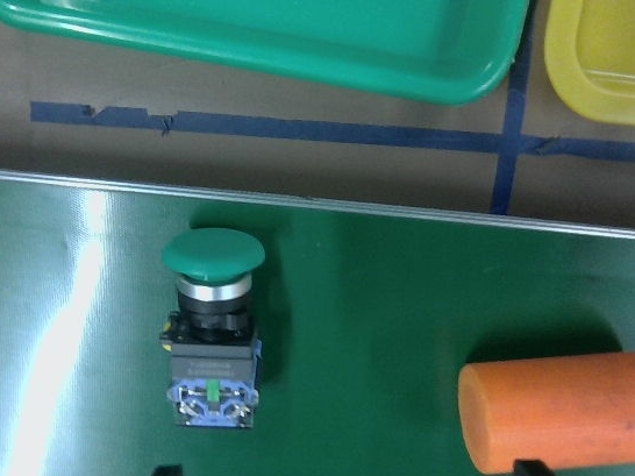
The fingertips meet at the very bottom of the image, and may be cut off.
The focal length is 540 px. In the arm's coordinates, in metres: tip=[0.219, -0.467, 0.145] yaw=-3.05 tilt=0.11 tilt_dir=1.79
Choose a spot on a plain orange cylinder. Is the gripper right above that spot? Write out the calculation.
Plain orange cylinder: pixel (587, 410)
Going straight down, the gripper lands at: (328, 366)
Gap right in the picture ≈ 0.102 m
Gap up in the picture ≈ -0.009 m
Picture right, in the arm's axes = (cos(yaw), sin(yaw)) = (cos(-3.05), sin(-3.05)) = (-0.996, -0.091)
Picture up, in the arm's axes = (-sin(yaw), cos(yaw)) = (0.091, -0.996)
Move = gap right * picture right + gap up * picture up = 0.102 * (-0.996, -0.091) + (-0.009) * (0.091, -0.996) = (-0.102, 0.000) m
Goal = tip + move = (0.219, -0.467) + (-0.102, 0.000) = (0.117, -0.467) m
Length of the move = sqrt((-0.102)^2 + 0.000^2) = 0.102 m
Lined up (within 0.02 m)? 0.102 >= 0.02, so no
